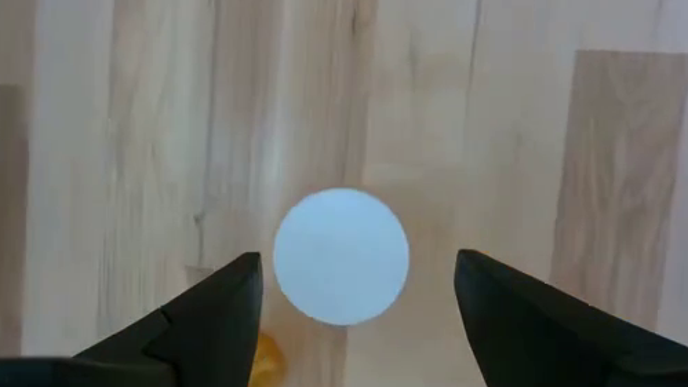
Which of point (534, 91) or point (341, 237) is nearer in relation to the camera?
point (341, 237)

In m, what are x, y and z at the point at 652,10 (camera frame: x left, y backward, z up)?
(-0.130, -0.195, 0.077)

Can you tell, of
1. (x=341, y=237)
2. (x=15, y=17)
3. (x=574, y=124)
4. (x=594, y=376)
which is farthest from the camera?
(x=15, y=17)

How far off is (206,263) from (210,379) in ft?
0.505

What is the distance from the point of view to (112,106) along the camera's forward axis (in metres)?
0.217

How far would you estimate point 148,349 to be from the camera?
0.196ft

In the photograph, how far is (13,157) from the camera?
22.3 cm

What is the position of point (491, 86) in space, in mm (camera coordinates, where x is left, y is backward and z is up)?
(-65, -201, 48)

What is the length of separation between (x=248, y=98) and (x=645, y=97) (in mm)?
174

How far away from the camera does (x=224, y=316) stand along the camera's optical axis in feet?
0.247

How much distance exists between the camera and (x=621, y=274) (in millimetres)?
200

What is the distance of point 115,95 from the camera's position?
21.7 cm

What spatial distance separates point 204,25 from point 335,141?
3.35 inches

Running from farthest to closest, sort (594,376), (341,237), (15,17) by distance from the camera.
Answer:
1. (15,17)
2. (341,237)
3. (594,376)

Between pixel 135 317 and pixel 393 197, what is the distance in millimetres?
143

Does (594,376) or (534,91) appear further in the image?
(534,91)

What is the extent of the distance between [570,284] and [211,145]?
176 mm

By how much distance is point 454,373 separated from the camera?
0.208 meters

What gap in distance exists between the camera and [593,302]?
0.202 metres

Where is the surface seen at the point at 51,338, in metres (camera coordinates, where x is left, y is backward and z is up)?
(0.155, -0.225, -0.077)

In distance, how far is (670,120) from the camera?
19.6 cm

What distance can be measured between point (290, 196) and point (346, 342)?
0.074 metres

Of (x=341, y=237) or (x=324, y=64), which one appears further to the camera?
(x=324, y=64)
